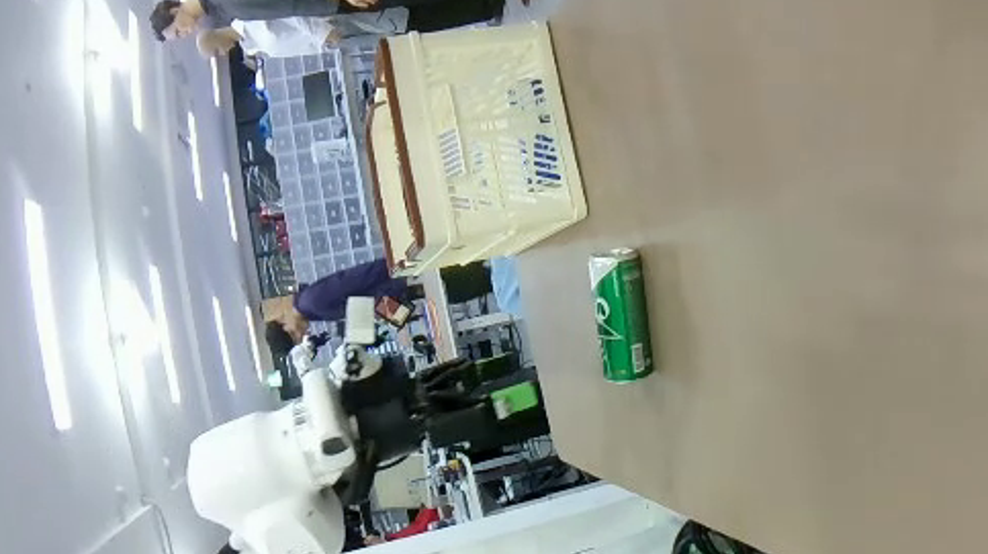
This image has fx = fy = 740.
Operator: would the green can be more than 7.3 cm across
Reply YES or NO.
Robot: NO
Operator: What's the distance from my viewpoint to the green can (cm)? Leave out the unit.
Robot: 72.3
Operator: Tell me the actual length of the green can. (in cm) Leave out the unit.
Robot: 13.3
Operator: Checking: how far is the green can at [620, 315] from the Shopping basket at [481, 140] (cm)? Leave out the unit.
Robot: 26.2
